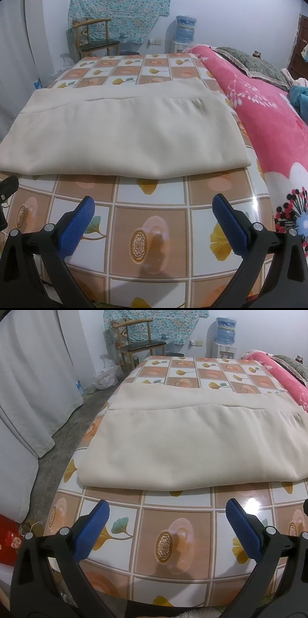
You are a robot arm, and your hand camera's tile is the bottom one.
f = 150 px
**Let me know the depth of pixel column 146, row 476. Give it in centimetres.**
roughly 19.9 centimetres

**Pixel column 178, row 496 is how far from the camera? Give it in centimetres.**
roughly 19.7 centimetres

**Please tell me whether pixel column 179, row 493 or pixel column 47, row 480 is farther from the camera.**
pixel column 47, row 480

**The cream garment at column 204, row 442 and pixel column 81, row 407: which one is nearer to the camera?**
the cream garment at column 204, row 442

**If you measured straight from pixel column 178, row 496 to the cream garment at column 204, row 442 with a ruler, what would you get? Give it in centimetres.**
roughly 8.6 centimetres

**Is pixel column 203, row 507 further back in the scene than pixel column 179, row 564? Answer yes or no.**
yes

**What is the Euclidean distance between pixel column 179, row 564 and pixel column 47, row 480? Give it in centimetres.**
roughly 110.3 centimetres

